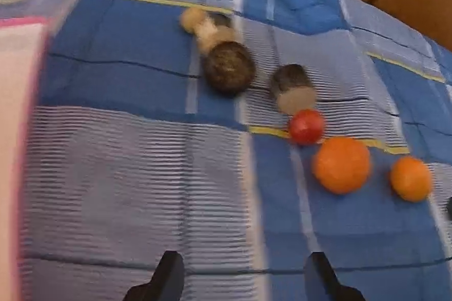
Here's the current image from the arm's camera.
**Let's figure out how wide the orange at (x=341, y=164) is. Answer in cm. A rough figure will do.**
4 centimeters

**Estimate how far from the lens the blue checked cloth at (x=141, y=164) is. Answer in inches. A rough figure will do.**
7 inches

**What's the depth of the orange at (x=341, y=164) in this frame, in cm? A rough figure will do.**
21 centimeters

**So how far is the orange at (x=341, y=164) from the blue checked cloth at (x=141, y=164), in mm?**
131 millimeters

